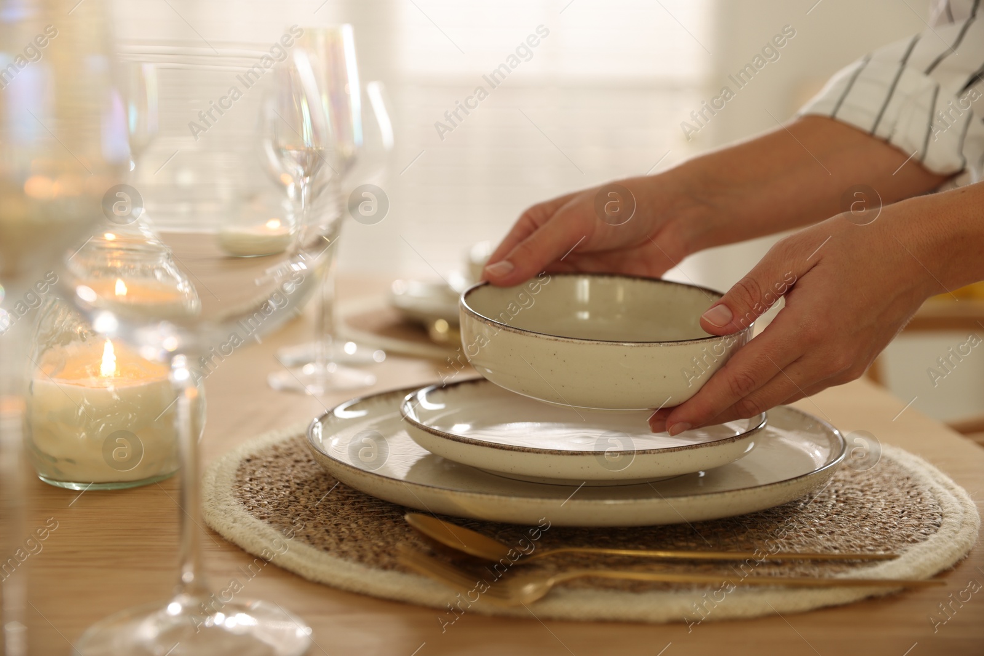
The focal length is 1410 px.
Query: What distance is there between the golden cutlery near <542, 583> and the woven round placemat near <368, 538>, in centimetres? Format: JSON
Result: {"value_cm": 9.2}
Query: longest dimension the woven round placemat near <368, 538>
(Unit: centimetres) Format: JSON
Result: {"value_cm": 34.2}
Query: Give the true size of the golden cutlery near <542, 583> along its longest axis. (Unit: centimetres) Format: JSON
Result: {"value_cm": 22.3}
